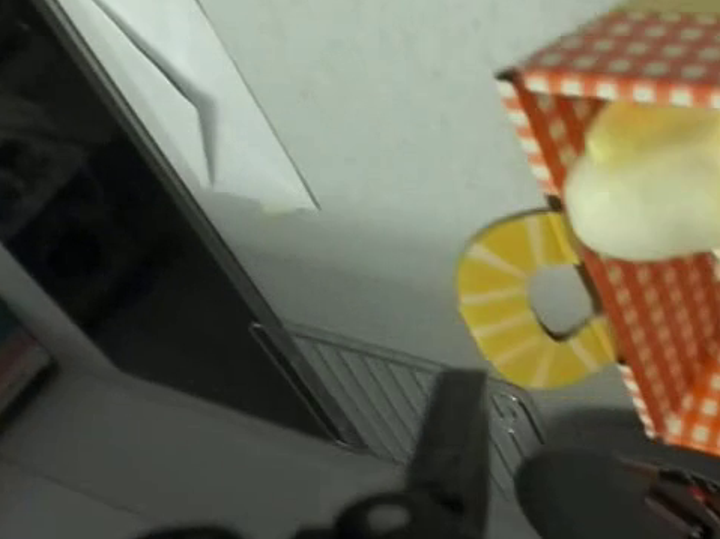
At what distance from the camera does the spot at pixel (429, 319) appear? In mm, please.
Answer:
642 mm
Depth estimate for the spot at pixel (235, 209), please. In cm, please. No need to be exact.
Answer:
67 cm
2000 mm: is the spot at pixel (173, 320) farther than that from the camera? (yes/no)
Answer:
No
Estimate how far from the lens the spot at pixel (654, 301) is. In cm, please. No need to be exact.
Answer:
37 cm
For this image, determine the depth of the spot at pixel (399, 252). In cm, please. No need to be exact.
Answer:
60 cm
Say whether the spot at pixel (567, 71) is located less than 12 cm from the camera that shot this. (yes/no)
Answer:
No
